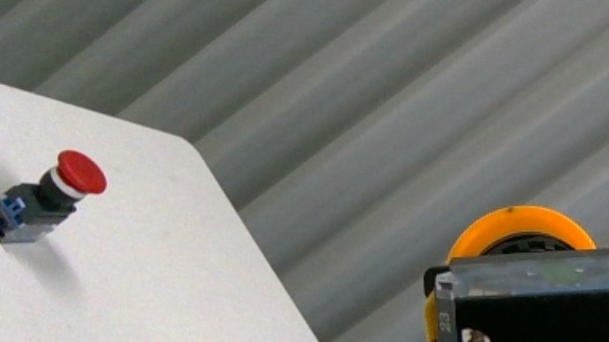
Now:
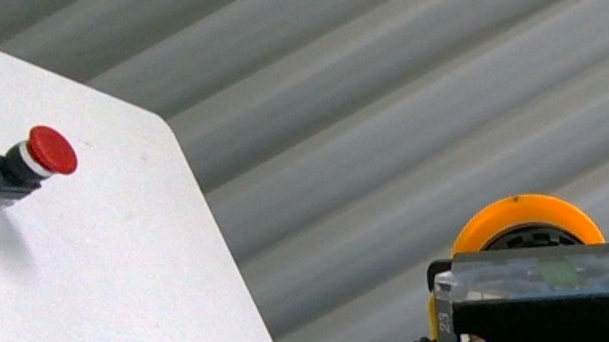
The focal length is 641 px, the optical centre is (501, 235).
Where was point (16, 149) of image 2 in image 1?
[48, 175]
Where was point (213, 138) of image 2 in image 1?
[239, 155]
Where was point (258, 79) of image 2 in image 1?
[274, 91]
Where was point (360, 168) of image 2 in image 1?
[384, 165]
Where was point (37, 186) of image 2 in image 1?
[72, 209]
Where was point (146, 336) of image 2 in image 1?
out of view
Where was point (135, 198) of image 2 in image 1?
[168, 216]
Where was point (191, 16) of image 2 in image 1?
[203, 40]
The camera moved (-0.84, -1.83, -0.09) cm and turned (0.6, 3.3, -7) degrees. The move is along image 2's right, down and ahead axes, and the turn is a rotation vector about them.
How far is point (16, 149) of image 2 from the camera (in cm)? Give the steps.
In image 1: (48, 175)
Lens distortion: too large to triangulate
Depth ~ 38.9 cm
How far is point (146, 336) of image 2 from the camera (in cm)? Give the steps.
In image 1: out of view, so can't triangulate
Depth ~ 50.8 cm
